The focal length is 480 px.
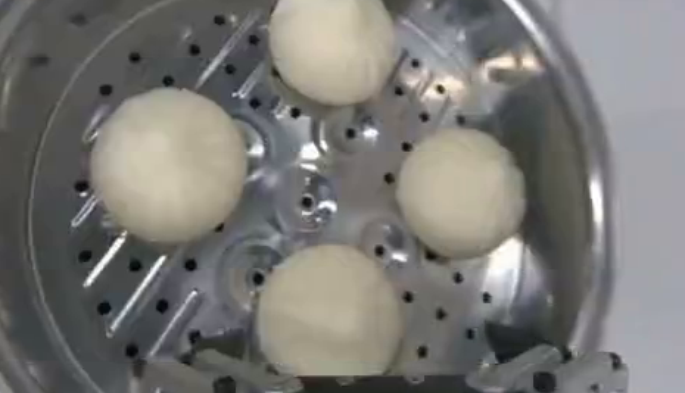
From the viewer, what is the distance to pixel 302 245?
0.268 metres

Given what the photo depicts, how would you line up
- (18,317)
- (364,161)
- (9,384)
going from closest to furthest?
(9,384)
(18,317)
(364,161)

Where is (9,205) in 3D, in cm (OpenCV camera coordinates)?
(-14.7, 0.4, 21.1)

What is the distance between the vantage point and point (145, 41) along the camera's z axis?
0.270 metres

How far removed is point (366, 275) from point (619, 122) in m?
0.383

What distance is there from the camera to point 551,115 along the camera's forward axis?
268 mm

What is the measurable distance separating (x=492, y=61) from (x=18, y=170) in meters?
0.258

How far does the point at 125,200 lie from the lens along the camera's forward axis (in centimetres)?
21.7

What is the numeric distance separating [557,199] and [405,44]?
0.437ft

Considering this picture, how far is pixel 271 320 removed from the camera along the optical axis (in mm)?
223

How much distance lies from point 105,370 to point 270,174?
12.9 cm

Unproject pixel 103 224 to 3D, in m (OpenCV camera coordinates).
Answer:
(-0.121, 0.014, 0.242)

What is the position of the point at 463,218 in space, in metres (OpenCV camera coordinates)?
(0.065, 0.012, 0.257)

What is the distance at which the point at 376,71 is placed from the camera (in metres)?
0.270

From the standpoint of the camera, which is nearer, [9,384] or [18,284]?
[9,384]

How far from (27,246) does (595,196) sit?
0.280 meters

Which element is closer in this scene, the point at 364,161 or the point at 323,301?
the point at 323,301

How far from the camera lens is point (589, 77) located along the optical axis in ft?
1.689

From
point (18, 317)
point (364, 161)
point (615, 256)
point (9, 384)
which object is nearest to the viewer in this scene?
point (9, 384)

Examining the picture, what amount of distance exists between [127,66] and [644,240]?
505mm

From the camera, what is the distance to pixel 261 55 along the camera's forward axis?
29.0cm

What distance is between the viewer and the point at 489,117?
30.1 centimetres
